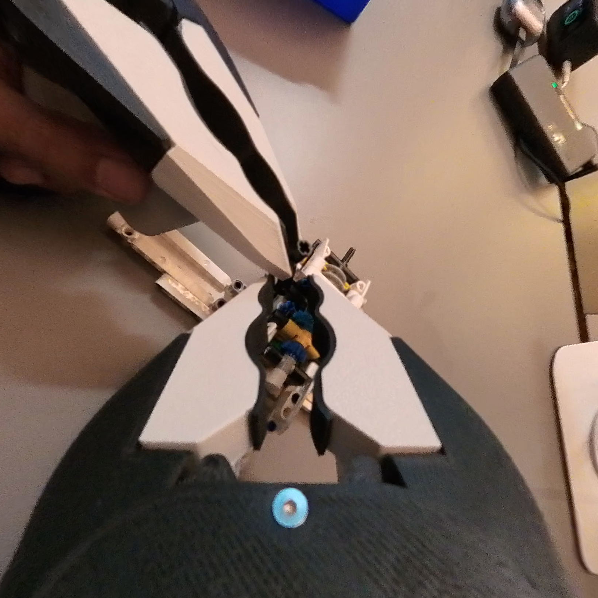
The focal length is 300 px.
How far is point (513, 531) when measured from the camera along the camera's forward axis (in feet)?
0.167

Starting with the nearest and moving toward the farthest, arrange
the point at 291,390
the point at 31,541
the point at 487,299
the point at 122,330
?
the point at 31,541 < the point at 291,390 < the point at 122,330 < the point at 487,299

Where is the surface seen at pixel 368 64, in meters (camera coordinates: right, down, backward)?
(0.061, -0.209, -0.269)

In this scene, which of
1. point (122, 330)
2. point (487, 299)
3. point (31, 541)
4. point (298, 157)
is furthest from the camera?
point (487, 299)

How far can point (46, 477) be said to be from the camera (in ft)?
0.470

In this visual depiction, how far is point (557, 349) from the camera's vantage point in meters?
0.326

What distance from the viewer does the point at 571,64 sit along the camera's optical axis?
0.393 metres

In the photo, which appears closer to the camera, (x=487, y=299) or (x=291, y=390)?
(x=291, y=390)

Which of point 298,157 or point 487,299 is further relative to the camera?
point 487,299

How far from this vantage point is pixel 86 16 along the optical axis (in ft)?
0.250

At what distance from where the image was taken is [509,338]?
0.979 feet

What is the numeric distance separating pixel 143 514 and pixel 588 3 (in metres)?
0.610

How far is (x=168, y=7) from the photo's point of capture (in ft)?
0.345

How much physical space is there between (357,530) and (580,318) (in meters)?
0.449

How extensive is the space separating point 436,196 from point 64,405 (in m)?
0.322

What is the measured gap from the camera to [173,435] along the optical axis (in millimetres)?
64

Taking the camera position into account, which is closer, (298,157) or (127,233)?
(127,233)

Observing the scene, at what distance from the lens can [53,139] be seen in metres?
0.095

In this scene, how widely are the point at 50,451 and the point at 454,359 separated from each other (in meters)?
0.290

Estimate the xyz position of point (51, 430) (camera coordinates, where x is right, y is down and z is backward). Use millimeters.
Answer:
(-127, 67, -146)

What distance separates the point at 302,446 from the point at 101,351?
0.452 feet

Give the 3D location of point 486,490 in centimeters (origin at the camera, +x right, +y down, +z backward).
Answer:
(3.5, 3.6, -5.6)

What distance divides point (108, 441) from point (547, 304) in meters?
0.412
